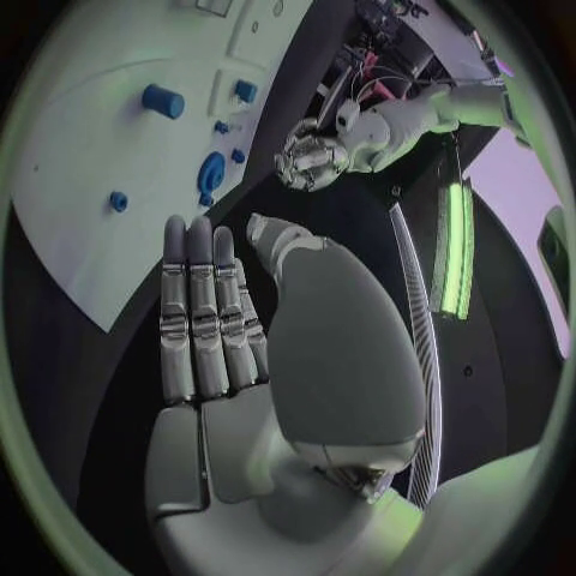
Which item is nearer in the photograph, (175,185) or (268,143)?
(175,185)

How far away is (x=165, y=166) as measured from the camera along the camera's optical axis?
134mm

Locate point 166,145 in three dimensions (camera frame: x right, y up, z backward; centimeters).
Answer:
(-12.3, 11.9, -11.7)

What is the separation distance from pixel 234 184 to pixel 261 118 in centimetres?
14.3

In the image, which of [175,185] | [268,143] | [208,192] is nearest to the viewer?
[175,185]

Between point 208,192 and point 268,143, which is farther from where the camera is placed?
point 268,143

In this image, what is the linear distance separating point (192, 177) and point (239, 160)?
0.371ft

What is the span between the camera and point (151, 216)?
6.19 inches

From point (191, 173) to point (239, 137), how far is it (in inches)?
4.91

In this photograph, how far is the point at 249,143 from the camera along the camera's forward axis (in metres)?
0.301

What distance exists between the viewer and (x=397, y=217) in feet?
6.606

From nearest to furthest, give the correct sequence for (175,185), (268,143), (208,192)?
1. (175,185)
2. (208,192)
3. (268,143)

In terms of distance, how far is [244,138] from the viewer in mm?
270

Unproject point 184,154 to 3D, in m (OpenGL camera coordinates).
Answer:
(-0.126, 0.135, -0.154)

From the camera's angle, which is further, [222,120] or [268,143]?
[268,143]

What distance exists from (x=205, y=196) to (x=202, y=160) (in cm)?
6.0

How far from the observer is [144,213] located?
0.141 m

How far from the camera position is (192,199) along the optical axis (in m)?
0.232

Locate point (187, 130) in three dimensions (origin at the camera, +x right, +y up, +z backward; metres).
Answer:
(-0.112, 0.148, -0.135)

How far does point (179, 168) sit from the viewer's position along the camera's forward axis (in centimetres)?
16.2

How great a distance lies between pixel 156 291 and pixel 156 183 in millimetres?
190

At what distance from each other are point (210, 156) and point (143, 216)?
0.128 m

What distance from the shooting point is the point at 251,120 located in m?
0.249
